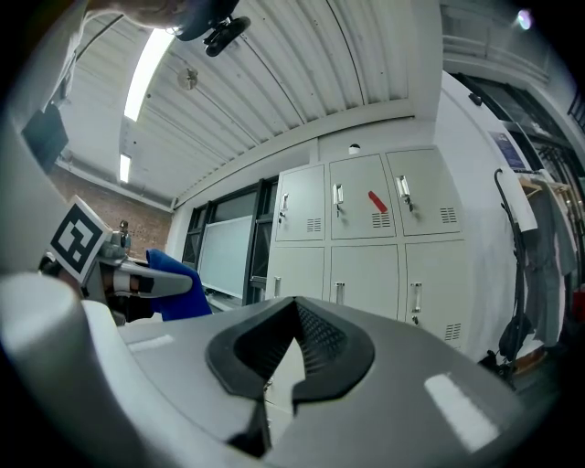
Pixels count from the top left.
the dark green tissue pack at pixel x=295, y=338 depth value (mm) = not in this picture
pixel of the pale grey metal locker doors = x=385, y=250
range pixel x=302, y=242 to pixel x=230, y=256 (mm) = 1853
Distance (pixel x=292, y=140, pixel x=383, y=166) (mm) = 1360
